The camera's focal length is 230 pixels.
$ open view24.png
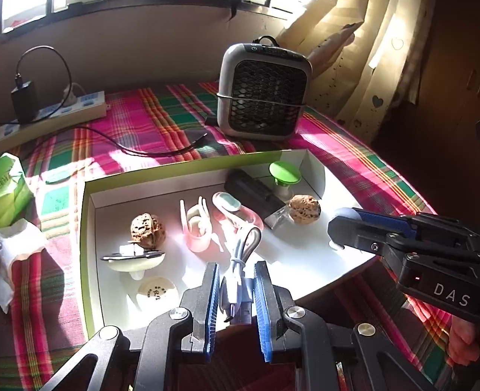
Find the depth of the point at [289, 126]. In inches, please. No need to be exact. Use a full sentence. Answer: The image puts the point at [289, 126] at a depth of 12 in.
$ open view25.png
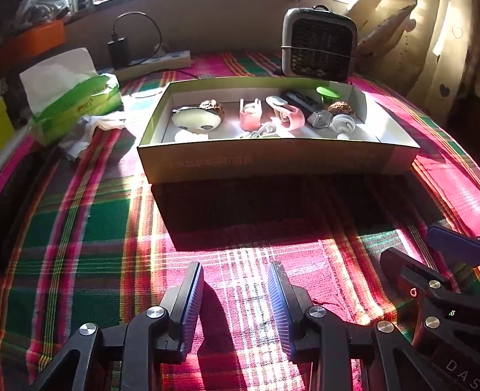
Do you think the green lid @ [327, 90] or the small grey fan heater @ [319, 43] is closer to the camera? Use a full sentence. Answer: From the camera's viewpoint, the closer of the green lid @ [327, 90] and the small grey fan heater @ [319, 43] is the green lid.
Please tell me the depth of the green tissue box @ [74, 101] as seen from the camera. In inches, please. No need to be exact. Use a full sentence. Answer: The camera sees the green tissue box @ [74, 101] at a depth of 9 in.
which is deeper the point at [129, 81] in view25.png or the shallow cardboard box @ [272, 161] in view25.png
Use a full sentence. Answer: Of the point at [129, 81] in view25.png and the shallow cardboard box @ [272, 161] in view25.png, the more remote from the camera is the point at [129, 81] in view25.png.
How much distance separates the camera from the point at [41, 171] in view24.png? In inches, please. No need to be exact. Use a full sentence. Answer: Relative to the camera, the point at [41, 171] in view24.png sits at a depth of 8 in.
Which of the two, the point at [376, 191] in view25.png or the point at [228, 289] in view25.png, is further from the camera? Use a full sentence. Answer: Given the point at [376, 191] in view25.png and the point at [228, 289] in view25.png, the farther one from the lens is the point at [376, 191] in view25.png.
